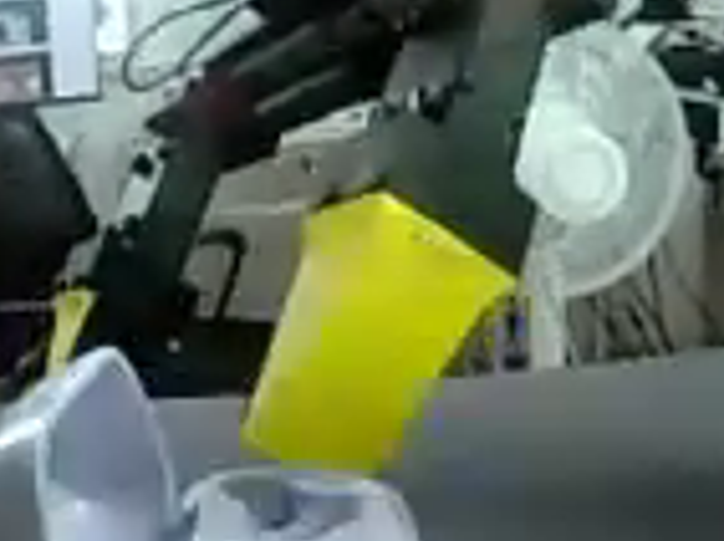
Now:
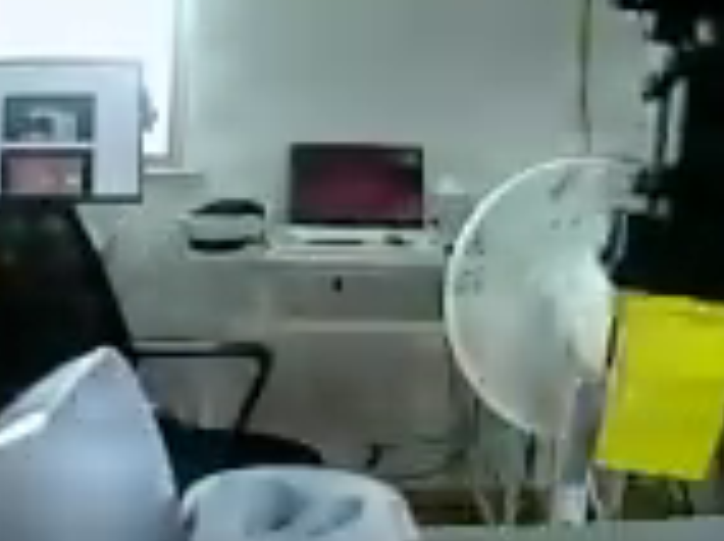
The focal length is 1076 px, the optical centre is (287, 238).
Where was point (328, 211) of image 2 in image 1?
hidden
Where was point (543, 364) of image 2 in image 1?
hidden
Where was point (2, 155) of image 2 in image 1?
out of view
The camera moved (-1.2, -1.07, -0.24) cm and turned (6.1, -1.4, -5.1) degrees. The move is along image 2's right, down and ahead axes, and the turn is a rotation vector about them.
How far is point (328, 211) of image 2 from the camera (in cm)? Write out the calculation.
Same point in image 1: hidden, so can't triangulate
Depth by eye ~ 266.6 cm
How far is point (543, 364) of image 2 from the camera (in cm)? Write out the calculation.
Same point in image 1: hidden, so can't triangulate
Depth by eye ~ 118.3 cm
